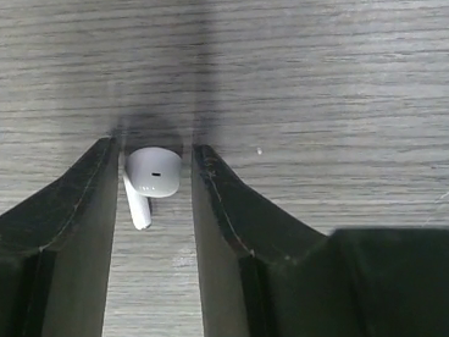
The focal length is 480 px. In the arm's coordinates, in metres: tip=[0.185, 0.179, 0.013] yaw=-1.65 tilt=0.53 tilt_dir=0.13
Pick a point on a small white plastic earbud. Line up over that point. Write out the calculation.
Small white plastic earbud: pixel (153, 169)
Spot straight below the gripper: (152, 158)
Error right in the image ≈ 0.001 m
Error up in the image ≈ -0.001 m
Image right, in the arm's axes = (cos(yaw), sin(yaw)) = (cos(-1.65), sin(-1.65)) = (-0.079, -0.997)
Image up, in the arm's axes = (-sin(yaw), cos(yaw)) = (0.997, -0.079)
Move = error right · image right + error up · image up = 0.001 · (-0.079, -0.997) + (-0.001) · (0.997, -0.079) = (-0.001, -0.001) m
Goal = tip + move = (0.185, 0.179) + (-0.001, -0.001) = (0.184, 0.178) m
Length of the move = √((-0.001)² + (-0.001)²) = 0.001 m
Lined up already (within 0.02 m)? 0.001 < 0.02, so yes
